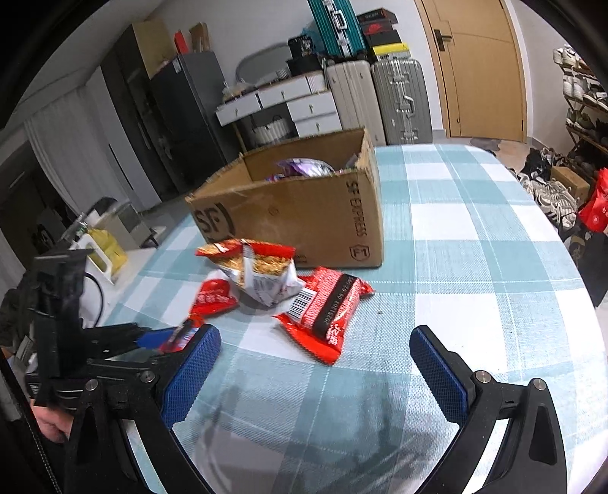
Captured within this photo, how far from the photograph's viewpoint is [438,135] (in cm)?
164.8

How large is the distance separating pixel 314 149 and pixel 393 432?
32.5 centimetres

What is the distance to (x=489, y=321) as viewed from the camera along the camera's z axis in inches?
5.71

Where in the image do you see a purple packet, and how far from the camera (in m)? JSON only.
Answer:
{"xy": [304, 167], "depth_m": 0.213}

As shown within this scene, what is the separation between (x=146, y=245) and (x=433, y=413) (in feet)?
6.762

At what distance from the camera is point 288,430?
13.4 centimetres

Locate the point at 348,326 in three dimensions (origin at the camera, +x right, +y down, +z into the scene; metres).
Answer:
(0.028, 0.051, 0.187)

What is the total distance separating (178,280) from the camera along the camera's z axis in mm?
314

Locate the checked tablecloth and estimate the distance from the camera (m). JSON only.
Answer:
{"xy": [474, 274], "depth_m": 0.181}

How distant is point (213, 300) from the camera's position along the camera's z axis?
0.224 meters

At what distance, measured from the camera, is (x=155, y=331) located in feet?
0.612

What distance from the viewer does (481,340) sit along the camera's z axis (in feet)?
0.451

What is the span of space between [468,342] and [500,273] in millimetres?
83

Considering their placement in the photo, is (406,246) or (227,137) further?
(227,137)

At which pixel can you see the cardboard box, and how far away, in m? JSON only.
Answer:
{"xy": [304, 212], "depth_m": 0.193}

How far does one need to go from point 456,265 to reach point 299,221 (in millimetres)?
154

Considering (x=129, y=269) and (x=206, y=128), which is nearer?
(x=129, y=269)

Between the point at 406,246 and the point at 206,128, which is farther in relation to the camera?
the point at 206,128

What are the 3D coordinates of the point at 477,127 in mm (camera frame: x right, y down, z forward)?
(1471, -1236, 1455)

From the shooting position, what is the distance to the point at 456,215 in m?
0.243
